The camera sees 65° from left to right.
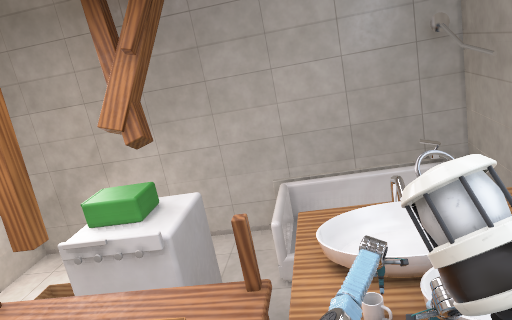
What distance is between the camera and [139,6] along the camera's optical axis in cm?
262.2

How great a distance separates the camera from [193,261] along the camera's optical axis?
2408mm

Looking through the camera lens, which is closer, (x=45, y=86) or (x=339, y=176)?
(x=339, y=176)

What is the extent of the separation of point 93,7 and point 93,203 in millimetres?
1491

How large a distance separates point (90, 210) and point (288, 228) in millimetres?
1516

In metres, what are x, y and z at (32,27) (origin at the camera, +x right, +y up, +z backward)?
(-2.028, 1.202, -3.658)

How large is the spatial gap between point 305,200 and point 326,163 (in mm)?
388

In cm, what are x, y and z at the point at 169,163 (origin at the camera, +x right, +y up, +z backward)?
(-82.9, -3.4, -386.5)

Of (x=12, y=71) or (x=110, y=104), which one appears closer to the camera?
(x=110, y=104)

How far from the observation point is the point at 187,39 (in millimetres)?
3500

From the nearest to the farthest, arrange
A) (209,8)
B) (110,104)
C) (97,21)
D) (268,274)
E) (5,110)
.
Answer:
(5,110)
(110,104)
(97,21)
(268,274)
(209,8)

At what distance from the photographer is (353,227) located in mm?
1858

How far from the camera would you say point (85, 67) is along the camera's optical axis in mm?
3700

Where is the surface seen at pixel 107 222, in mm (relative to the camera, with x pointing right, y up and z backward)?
(-881, -371, -2392)

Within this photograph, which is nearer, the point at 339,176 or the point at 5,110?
the point at 5,110

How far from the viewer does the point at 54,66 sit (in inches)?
147.17

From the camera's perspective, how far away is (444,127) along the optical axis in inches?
134.70

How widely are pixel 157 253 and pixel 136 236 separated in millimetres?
149

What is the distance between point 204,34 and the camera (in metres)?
3.468

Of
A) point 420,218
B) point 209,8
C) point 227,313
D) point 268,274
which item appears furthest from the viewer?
point 209,8

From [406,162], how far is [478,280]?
3.150 m

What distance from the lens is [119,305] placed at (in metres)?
1.611

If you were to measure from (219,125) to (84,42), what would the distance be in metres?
1.422
